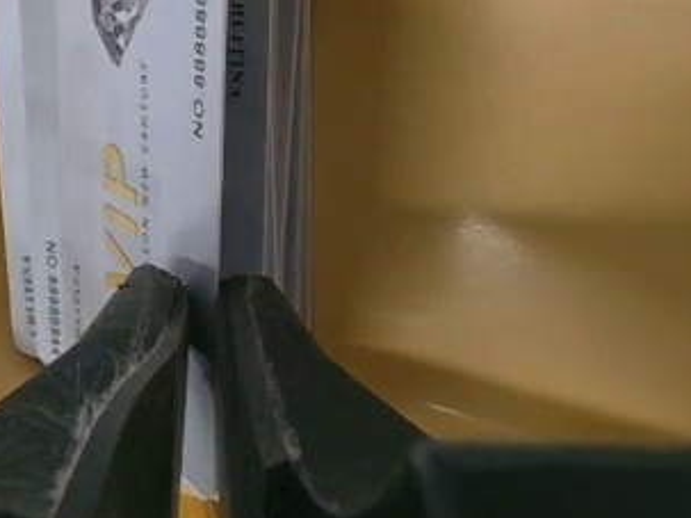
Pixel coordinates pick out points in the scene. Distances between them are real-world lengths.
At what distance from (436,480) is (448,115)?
141mm

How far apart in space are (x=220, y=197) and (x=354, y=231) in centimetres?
5.1

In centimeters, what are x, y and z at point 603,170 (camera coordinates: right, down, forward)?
(4.1, -1.5, 16.5)

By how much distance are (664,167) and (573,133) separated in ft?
0.05

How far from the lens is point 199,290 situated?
150 mm

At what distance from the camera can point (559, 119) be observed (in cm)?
16.5

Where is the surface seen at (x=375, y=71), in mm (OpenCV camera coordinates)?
(5, -34, 176)

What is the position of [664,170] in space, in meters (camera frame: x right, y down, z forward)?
(0.049, -0.014, 0.160)

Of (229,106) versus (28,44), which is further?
(28,44)

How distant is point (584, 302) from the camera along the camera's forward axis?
17.4 centimetres

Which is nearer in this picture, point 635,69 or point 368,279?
point 635,69

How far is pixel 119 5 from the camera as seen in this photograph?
147 millimetres

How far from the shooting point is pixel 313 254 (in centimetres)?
19.5

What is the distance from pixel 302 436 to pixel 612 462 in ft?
0.17

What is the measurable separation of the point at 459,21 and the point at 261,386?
0.09m

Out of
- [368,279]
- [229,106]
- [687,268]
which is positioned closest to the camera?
[229,106]

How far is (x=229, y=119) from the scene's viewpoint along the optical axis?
0.14 m

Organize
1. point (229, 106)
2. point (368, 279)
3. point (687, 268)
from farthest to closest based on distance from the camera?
point (368, 279)
point (687, 268)
point (229, 106)

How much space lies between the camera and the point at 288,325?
0.12 meters

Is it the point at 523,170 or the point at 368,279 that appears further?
the point at 368,279

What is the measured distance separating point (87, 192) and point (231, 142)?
0.119 feet

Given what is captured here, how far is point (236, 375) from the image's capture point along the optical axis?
0.10m

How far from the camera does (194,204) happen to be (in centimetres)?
14.7
